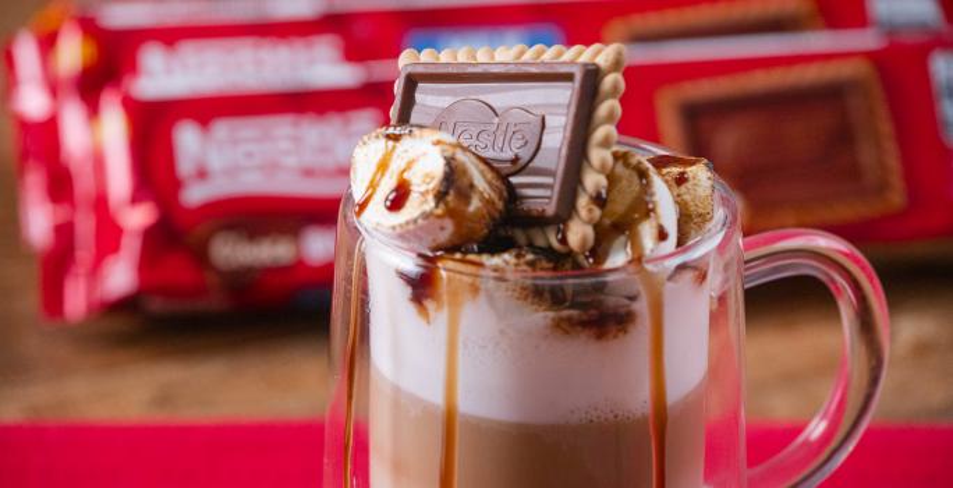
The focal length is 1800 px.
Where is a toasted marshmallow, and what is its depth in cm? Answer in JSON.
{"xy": [425, 188], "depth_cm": 36.2}
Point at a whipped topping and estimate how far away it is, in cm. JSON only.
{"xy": [531, 350], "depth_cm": 36.2}
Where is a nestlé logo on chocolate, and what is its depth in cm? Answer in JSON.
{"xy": [493, 133], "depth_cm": 38.5}
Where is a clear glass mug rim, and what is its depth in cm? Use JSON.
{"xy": [652, 264], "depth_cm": 36.2}
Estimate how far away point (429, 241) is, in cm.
36.6
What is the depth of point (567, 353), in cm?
36.2
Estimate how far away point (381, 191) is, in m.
0.37
